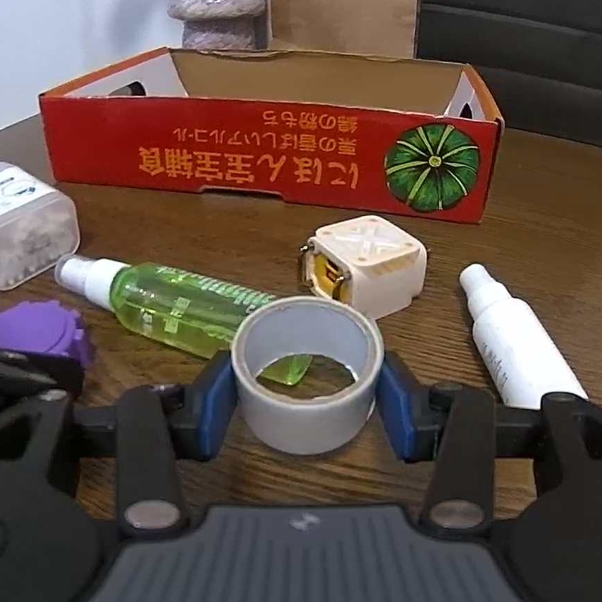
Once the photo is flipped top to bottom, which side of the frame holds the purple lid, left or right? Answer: left
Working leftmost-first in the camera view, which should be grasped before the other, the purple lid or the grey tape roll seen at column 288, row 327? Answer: the purple lid
